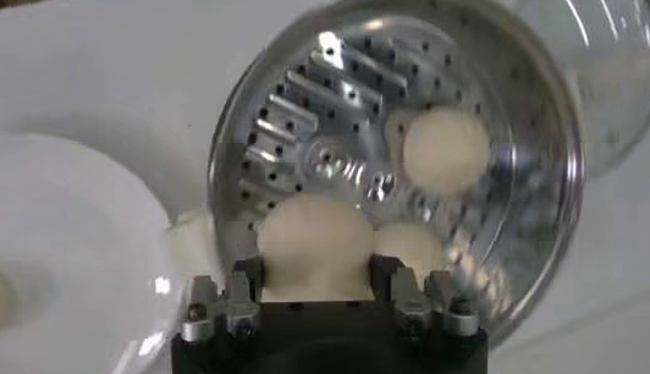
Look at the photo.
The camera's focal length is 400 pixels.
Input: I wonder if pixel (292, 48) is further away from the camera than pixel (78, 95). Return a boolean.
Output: False
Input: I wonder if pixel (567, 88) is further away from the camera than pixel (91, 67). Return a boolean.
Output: False
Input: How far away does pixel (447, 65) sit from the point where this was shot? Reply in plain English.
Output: I'd estimate 36.7cm.
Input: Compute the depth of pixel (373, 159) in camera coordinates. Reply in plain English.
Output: It's 36.4cm away.
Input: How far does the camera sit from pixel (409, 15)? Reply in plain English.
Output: Roughly 33.7cm from the viewpoint.
